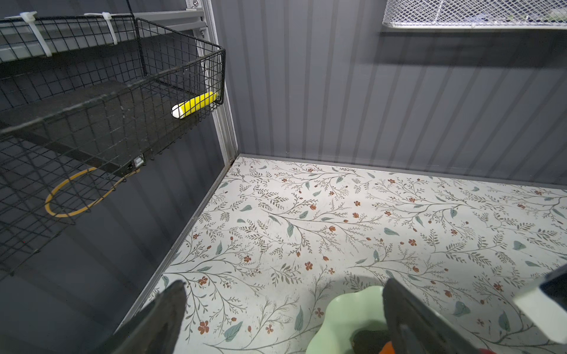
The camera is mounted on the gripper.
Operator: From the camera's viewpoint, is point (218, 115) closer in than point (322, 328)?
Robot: no
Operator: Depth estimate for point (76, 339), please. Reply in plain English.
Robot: Point (76, 339) sits about 307 mm away.
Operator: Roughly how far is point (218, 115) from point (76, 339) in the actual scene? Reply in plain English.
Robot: It comes to 546 mm.
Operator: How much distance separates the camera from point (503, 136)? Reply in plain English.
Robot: It's about 534 mm away.
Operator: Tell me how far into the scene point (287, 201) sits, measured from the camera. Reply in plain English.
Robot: About 533 mm.
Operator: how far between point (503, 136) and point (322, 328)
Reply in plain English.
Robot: It's about 667 mm.
